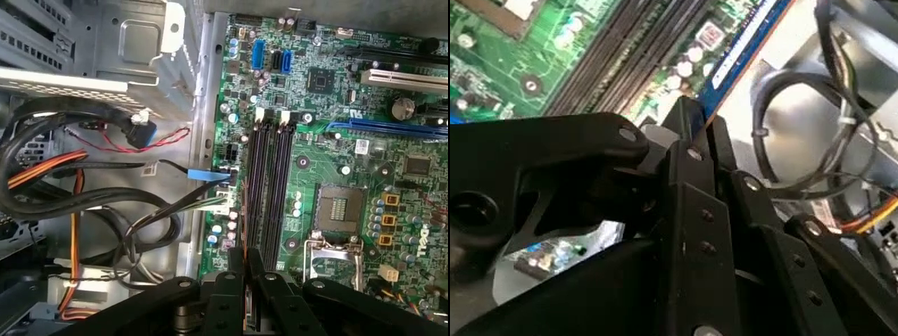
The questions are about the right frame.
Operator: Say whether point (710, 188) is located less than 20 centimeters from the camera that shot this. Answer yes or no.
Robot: Yes
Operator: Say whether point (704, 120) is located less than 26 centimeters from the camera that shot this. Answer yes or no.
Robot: Yes
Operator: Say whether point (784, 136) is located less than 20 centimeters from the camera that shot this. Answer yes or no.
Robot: No
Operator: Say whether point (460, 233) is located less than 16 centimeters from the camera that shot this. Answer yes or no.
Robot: Yes
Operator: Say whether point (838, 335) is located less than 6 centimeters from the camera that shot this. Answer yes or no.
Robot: No
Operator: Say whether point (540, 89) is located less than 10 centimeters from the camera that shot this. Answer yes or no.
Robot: No
